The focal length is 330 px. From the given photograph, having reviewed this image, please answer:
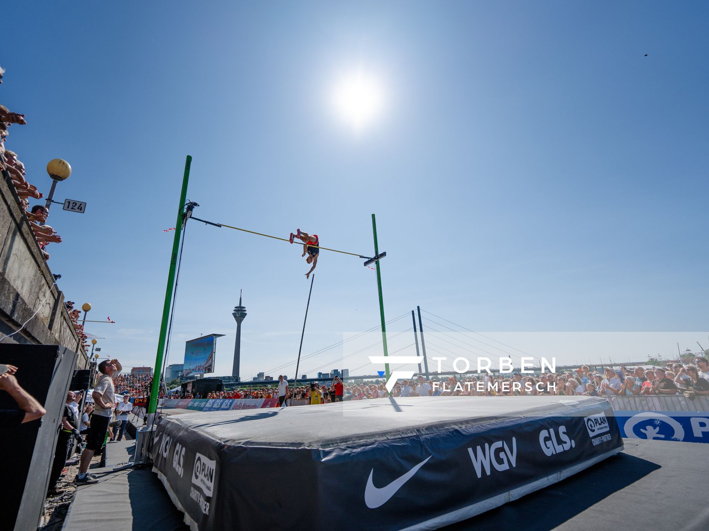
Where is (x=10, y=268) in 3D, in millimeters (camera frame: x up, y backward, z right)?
(-31, -3690, -4000)

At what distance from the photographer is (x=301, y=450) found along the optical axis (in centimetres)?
243

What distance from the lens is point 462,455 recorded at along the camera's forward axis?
10.7 feet

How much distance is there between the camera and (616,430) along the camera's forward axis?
18.4 feet

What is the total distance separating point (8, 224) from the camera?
3.55m

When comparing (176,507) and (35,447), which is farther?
(176,507)

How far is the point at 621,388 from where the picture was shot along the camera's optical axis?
31.7 feet

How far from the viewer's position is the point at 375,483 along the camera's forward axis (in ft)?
8.60

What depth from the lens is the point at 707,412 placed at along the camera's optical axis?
7.39 m

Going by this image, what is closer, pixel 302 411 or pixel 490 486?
pixel 490 486

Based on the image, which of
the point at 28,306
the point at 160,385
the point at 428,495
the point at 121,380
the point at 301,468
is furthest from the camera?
the point at 121,380

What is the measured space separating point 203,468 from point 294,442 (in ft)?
3.37

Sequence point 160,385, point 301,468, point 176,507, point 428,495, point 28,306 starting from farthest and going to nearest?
point 160,385 > point 28,306 > point 176,507 > point 428,495 > point 301,468

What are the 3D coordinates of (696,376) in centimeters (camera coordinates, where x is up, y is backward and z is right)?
(-260, -812, 804)

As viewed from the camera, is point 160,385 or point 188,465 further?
point 160,385

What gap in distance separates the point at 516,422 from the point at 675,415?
6.57 m

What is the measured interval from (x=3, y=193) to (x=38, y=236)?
7.35ft

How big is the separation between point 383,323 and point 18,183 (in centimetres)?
957

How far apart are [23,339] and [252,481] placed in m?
4.60

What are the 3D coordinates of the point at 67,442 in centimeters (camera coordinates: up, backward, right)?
(-290, -524, -471)

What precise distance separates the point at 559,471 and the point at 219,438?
162 inches

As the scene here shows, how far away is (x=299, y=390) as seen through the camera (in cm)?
1704

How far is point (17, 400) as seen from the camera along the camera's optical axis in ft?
8.26
